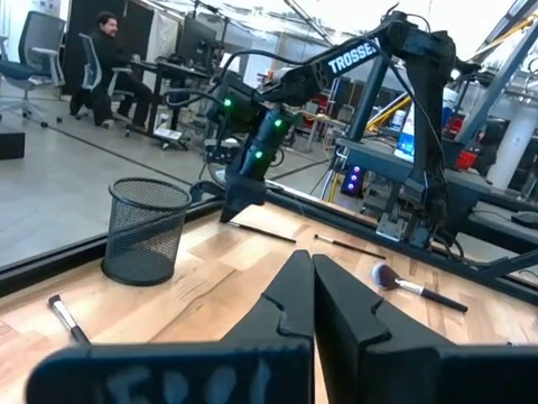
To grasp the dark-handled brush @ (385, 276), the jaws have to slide right.
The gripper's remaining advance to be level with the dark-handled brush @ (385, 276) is 11.4 inches.
